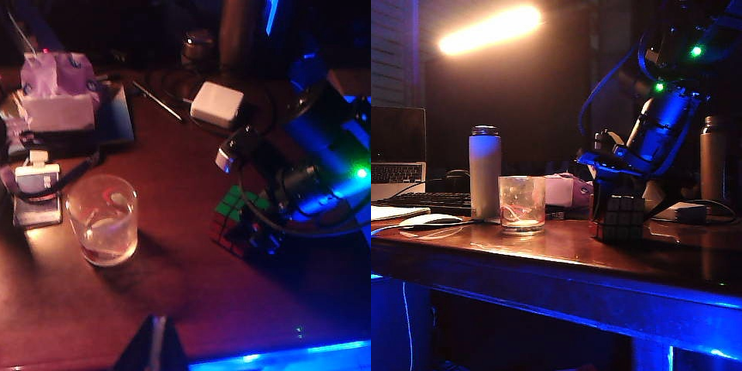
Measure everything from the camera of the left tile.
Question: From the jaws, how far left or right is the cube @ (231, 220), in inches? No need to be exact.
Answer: Right: 2 in.

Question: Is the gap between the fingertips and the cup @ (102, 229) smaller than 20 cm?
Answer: No.

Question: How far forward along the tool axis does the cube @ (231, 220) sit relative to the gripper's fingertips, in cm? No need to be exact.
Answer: 32 cm.

